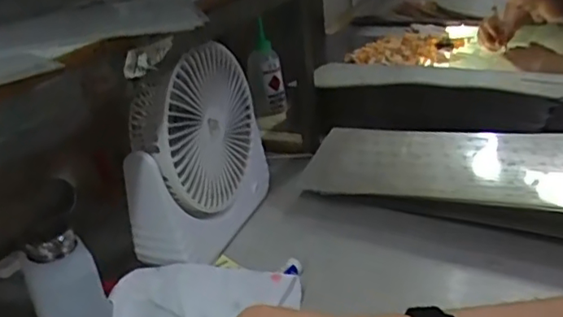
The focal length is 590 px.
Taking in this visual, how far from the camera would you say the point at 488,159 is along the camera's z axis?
62.5cm

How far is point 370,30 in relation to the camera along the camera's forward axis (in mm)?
1916

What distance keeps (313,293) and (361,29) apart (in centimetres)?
143.2

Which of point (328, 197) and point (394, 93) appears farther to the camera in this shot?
point (394, 93)

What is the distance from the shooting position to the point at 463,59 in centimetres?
123.3

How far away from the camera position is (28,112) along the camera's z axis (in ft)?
1.144

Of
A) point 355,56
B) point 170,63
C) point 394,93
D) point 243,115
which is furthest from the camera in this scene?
point 355,56

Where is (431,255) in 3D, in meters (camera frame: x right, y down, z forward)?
(0.146, 0.094, 0.570)

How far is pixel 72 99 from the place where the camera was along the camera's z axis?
38.7cm

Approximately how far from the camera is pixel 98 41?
1.276ft

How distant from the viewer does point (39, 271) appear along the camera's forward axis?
19.10 inches

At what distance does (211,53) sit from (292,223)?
0.211 metres

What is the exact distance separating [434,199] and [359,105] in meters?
0.278

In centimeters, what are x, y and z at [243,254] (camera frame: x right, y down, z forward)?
(-4.0, 10.1, 61.8)

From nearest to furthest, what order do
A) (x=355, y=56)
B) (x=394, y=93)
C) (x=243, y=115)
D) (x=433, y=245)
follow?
(x=433, y=245), (x=243, y=115), (x=394, y=93), (x=355, y=56)

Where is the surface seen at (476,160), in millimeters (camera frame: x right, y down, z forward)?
(210, 2, 634)

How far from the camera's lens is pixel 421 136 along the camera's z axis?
68.5cm

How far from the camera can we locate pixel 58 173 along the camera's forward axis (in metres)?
0.759

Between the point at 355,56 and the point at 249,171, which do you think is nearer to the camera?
the point at 249,171

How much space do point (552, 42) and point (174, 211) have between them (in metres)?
1.338

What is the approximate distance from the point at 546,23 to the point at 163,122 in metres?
1.252

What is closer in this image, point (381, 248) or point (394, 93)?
point (381, 248)

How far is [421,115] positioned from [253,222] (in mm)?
324
